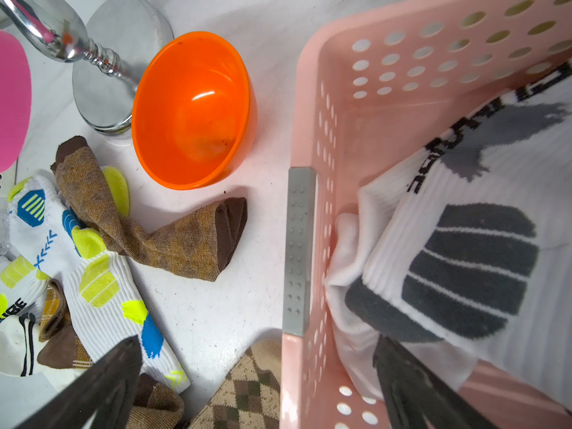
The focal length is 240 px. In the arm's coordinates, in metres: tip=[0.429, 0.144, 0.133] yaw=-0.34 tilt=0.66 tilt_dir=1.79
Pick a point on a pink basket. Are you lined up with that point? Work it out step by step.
Pink basket: pixel (310, 112)
Going straight down, the gripper lands at: (281, 324)
Error right in the picture ≈ 0.017 m
Error up in the picture ≈ 0.101 m
Picture right, in the arm's axes = (cos(yaw), sin(yaw)) = (cos(-0.34), sin(-0.34)) = (0.943, -0.333)
Picture up, in the arm's axes = (-sin(yaw), cos(yaw)) = (0.333, 0.943)
Move = error right × picture right + error up × picture up = 0.017 × (0.943, -0.333) + 0.101 × (0.333, 0.943) = (0.050, 0.090) m
Goal = tip + move = (0.429, 0.144) + (0.050, 0.090) = (0.479, 0.234) m
Distance to move = √(0.050² + 0.090²) = 0.103 m
Lined up (within 0.02 m)? 0.103 ≥ 0.02, so no
